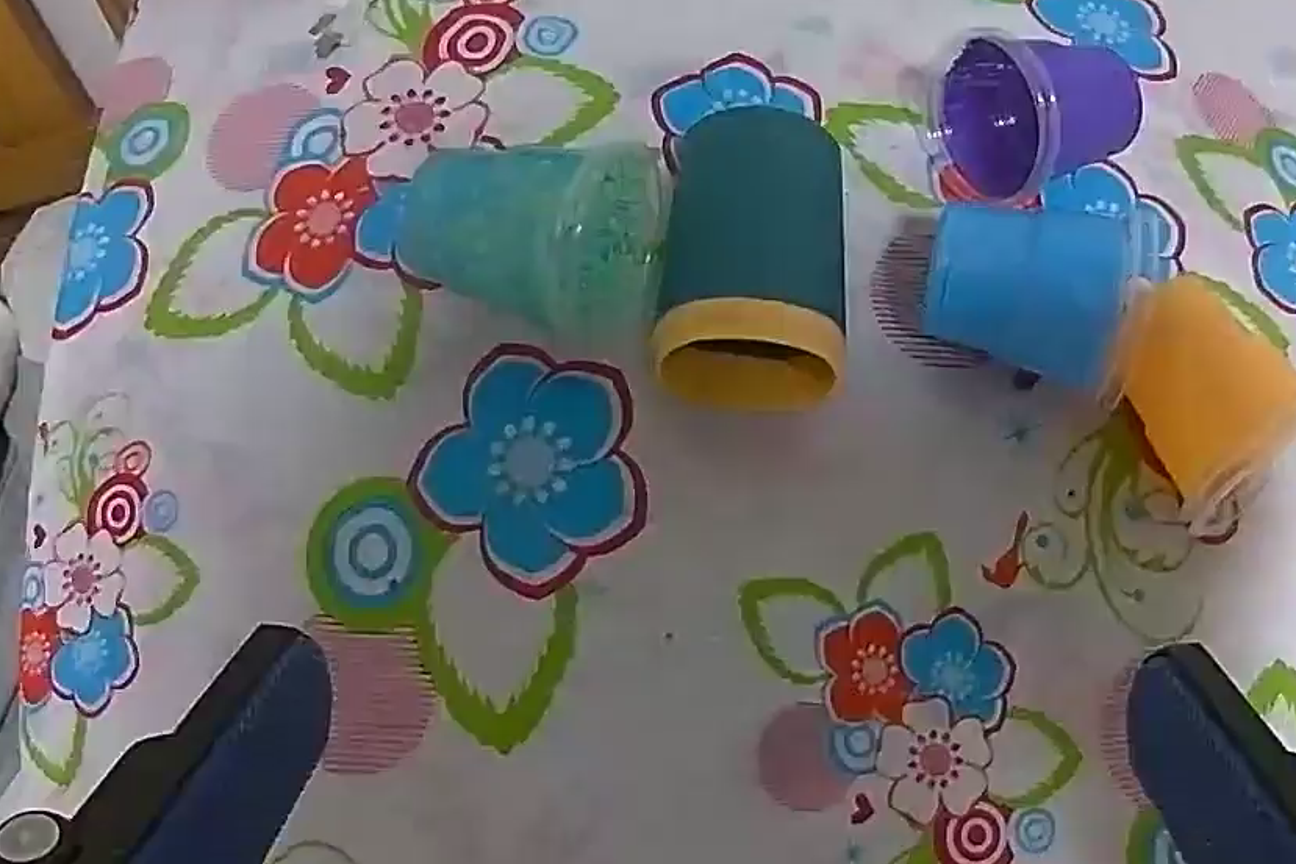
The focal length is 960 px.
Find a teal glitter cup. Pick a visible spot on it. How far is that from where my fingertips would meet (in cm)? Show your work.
Where the fingertips would meet: pixel (720, 610), depth ≈ 13.1 cm
Teal glitter cup: pixel (535, 236), depth ≈ 31.7 cm
Forward = object depth - fingertip depth = 31.7 - 13.1 = 18.6 cm
Right of the fingertips ≈ -6.2 cm
Down from the fingertips ≈ -7.6 cm
Straight-line distance = sqrt(forward^2 + right^2 + down^2) = sqrt(18.6^2 + (-6.2)^2 + (-7.6)^2) = 21.0 cm
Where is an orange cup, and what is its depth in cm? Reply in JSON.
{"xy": [1215, 405], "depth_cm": 31.1}
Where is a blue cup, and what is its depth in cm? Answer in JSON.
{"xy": [1035, 288], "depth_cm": 32.7}
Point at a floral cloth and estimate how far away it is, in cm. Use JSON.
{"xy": [683, 756], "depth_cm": 29.9}
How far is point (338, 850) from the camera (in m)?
0.275
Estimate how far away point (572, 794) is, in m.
0.291
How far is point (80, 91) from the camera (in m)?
0.619
